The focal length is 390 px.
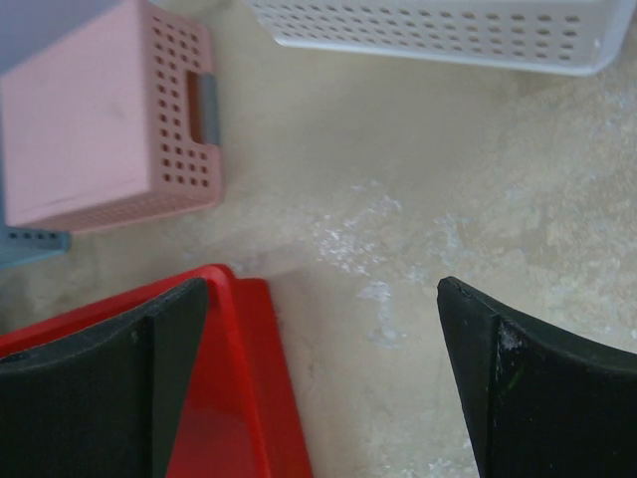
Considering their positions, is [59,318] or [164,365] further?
[59,318]

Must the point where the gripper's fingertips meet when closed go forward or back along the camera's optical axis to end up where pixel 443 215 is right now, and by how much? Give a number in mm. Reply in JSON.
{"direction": "forward", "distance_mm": 166}

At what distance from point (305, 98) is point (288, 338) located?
234 mm

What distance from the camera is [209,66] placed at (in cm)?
42.8

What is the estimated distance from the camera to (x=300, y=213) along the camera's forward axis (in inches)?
14.92

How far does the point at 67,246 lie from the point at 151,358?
0.560m

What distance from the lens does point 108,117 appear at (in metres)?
0.383

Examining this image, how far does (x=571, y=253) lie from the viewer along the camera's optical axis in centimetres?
27.4

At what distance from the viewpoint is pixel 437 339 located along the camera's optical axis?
1.046ft

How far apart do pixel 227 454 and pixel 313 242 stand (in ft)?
0.818

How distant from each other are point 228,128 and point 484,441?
0.391 meters

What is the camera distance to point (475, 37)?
273 millimetres

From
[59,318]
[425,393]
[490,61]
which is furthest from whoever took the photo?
[59,318]

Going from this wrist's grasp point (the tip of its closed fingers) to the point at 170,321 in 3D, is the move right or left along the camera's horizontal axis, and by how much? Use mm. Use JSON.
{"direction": "left", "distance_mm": 45}

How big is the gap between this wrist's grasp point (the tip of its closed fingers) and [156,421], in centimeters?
7.1

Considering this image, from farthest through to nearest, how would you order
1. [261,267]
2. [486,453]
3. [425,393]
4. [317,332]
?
[261,267] > [317,332] > [425,393] > [486,453]

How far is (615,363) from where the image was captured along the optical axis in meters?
0.065

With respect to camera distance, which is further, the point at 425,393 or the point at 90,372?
the point at 425,393

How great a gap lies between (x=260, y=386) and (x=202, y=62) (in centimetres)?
34.2

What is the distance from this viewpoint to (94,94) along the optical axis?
0.395 metres

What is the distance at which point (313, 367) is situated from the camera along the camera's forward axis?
1.223 ft

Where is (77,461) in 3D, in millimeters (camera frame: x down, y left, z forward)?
(43, 50, 77)

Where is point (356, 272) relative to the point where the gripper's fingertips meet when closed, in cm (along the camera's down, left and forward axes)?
(0.9, -2.9, 20.2)

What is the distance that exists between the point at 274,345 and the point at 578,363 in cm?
32.8

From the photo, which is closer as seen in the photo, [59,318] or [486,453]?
[486,453]

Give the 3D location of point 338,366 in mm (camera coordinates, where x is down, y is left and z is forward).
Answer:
(113, -13, 360)

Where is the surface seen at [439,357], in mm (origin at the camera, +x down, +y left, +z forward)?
(92, -93, 318)
